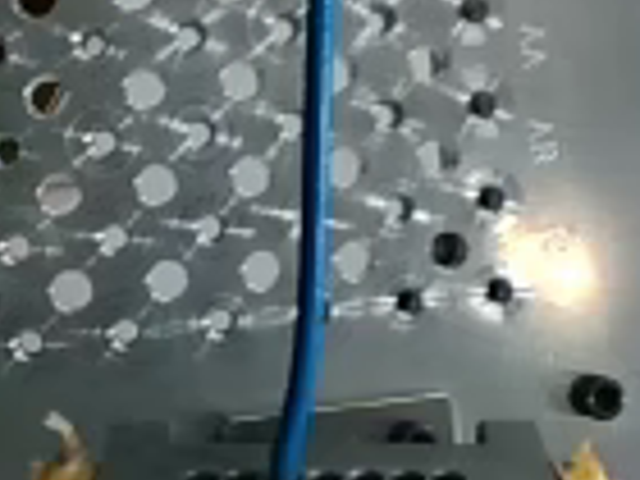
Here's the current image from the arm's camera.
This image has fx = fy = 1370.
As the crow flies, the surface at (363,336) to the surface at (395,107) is 5 centimetres.
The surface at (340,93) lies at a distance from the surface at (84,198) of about 6 centimetres.
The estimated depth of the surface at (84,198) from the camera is 28 centimetres.
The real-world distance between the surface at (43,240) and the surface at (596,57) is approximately 12 centimetres.
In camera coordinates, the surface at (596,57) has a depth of 30 centimetres.
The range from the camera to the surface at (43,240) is 28 centimetres.
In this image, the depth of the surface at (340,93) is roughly 29 centimetres.
